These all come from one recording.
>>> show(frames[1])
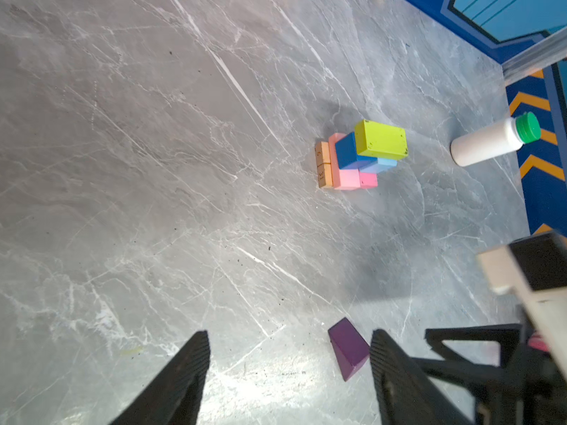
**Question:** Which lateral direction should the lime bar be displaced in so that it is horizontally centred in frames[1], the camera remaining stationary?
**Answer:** Left

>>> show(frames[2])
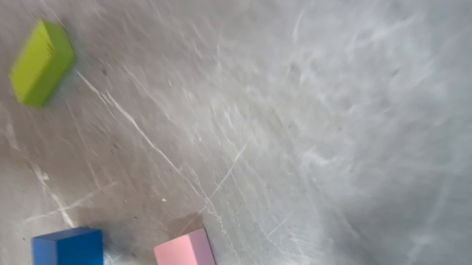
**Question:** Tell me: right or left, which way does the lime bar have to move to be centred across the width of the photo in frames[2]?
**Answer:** Right

